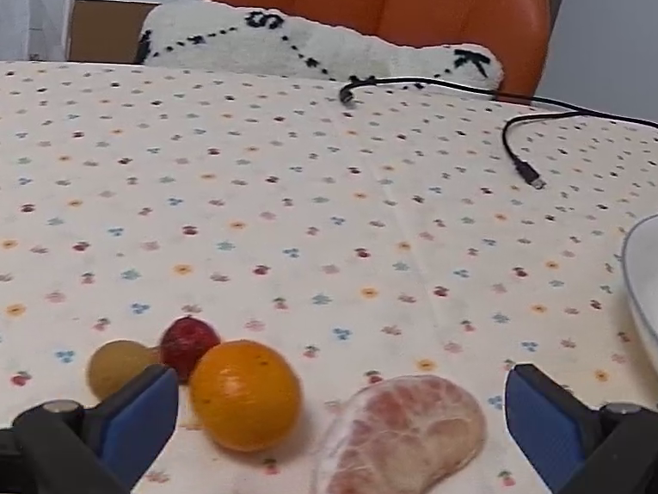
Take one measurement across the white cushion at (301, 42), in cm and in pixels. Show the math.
True size ≈ 46.7 cm
Opposite edges: (141, 29), (499, 60)
Size in the image = √((499 - 141)² + (60 - 29)²) = 359 px
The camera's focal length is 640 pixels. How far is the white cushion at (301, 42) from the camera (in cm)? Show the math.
Depth = focal length × true size / size in the image = 640 × 46.7 / 359 = 83.3 cm
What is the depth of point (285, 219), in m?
0.341
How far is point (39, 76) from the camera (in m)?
0.443
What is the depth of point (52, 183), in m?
0.327
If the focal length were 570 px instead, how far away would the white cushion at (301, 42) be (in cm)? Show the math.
Depth = focal length × true size / size in the image = 570 × 46.7 / 359 = 74.1 cm
